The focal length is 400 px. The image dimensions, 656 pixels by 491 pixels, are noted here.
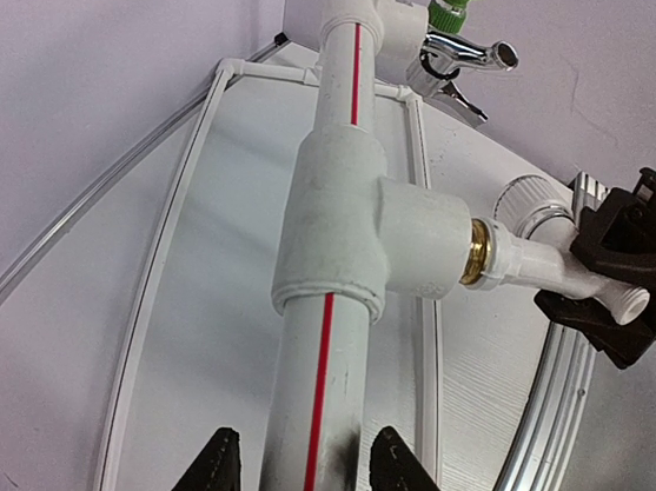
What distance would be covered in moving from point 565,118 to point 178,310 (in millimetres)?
776

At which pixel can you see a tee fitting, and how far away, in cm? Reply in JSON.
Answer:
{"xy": [344, 236], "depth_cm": 11.4}

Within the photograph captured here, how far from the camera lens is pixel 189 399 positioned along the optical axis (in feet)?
1.429

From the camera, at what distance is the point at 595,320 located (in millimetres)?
156

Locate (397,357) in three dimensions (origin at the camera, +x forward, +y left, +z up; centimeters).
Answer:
(50.9, -9.2, -14.6)

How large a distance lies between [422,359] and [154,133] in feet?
1.874

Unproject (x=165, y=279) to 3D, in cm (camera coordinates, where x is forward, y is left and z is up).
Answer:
(50.8, 21.8, -4.6)

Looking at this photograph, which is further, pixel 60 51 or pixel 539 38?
pixel 539 38

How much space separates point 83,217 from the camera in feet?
1.752

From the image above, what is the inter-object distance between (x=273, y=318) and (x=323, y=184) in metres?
0.406

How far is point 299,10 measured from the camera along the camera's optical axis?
0.807 metres

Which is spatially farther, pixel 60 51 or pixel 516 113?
pixel 516 113

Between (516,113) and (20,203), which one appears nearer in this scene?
(20,203)

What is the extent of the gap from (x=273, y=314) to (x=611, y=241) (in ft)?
1.345

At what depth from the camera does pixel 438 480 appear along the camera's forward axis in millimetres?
427

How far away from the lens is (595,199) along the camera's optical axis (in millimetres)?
717

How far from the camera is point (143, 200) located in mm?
566

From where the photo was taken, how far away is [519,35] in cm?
61.7
